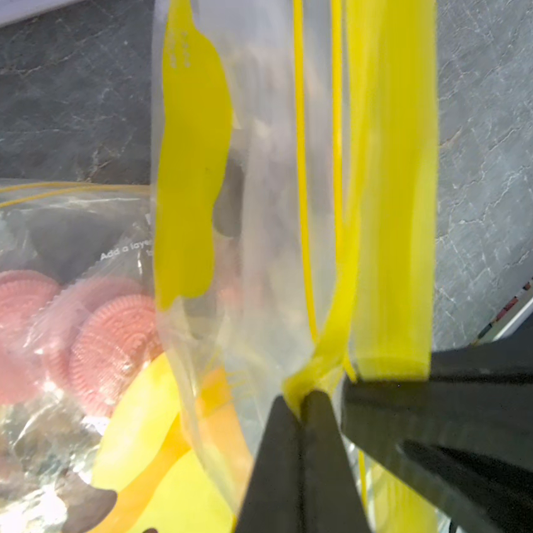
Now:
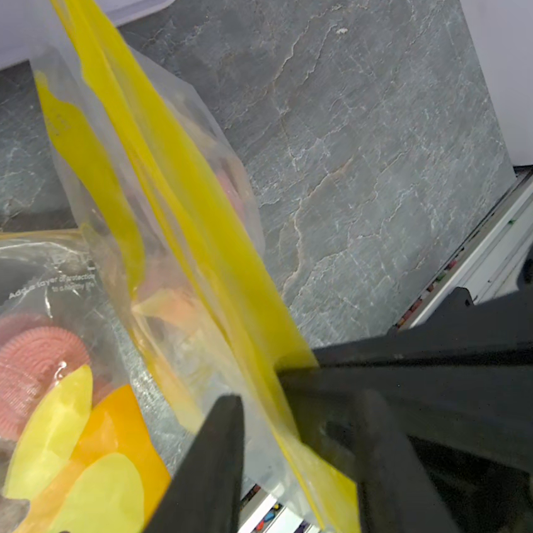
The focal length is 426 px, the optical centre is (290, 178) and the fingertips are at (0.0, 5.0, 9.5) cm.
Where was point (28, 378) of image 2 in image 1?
[119, 353]
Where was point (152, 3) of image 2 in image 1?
out of view
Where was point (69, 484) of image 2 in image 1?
[159, 477]
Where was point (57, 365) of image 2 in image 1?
[149, 340]
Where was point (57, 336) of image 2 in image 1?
[150, 307]
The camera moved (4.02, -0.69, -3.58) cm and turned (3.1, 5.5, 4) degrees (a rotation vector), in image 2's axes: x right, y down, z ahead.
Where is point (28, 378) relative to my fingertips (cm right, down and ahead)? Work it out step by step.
Match in image 1: (119, 353)
Lens distortion: small
Corrected for the turn = (119, 353) rotated by (-3.1, -5.5, -4) degrees = (79, 403)
Parallax in x = 79 - 28 = 51 px
Pixels from centre = 79 - 290 = -211 px
Depth = (focal length * move right - pixels from centre * move ahead) / parallax = (426 * 4.02 - (-211) * (-3.58)) / 51 = (1712.52 - 755.38) / 51 = 957.14 / 51 = 18.8 cm
Right of the camera: about -11.6 cm
Down from the camera: about 8.3 cm
Offset = (right, down, depth) - fingertips = (-11.6, 8.3, 18.8) - (0.0, 5.0, 9.5) = (-11.6, 3.3, 9.3) cm
Would the fingertips close on that exact spot? no
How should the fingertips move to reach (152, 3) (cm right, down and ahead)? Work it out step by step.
Match in image 1: out of view, so can't triangulate
Depth by eye: about 26.3 cm
Right of the camera: about -8.5 cm
Down from the camera: about -10.1 cm
Offset = (right, down, depth) - fingertips = (-8.5, -10.1, 26.3) - (0.0, 5.0, 9.5) = (-8.5, -15.1, 16.8) cm
Would the fingertips close on that exact spot? no
